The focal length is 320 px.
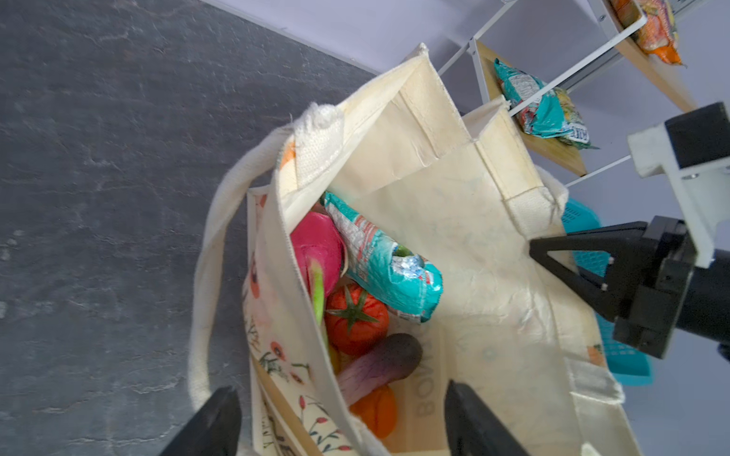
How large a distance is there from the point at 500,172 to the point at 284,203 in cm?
20.6

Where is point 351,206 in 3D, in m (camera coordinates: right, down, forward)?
(-0.016, -0.022, 0.344)

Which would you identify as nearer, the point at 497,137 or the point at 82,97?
the point at 497,137

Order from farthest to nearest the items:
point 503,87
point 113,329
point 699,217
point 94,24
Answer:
point 503,87 > point 94,24 > point 113,329 > point 699,217

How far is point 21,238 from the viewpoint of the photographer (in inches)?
10.92

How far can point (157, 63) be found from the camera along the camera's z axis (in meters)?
0.420

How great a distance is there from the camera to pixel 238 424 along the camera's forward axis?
0.311 ft

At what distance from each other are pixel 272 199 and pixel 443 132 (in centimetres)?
18.3

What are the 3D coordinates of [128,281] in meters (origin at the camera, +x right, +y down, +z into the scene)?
(-0.252, 0.053, 0.316)

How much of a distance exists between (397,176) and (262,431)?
0.963 feet

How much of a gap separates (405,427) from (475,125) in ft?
0.912

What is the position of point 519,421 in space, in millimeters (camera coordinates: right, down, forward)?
(129, 154, 284)

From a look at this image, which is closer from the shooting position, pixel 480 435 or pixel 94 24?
pixel 480 435

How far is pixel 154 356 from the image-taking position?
1.008 ft

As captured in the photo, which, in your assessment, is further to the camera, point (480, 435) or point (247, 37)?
point (247, 37)

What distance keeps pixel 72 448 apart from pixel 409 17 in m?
0.769

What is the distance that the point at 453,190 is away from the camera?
12.03 inches

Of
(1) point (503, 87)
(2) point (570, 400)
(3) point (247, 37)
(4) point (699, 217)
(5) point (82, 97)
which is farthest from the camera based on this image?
(1) point (503, 87)

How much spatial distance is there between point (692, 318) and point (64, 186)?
54.9cm

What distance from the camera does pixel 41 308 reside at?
0.270 meters

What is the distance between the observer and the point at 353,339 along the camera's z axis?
33.7cm

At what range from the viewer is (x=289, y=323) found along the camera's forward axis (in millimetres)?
151

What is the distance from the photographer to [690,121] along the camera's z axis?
0.699 feet
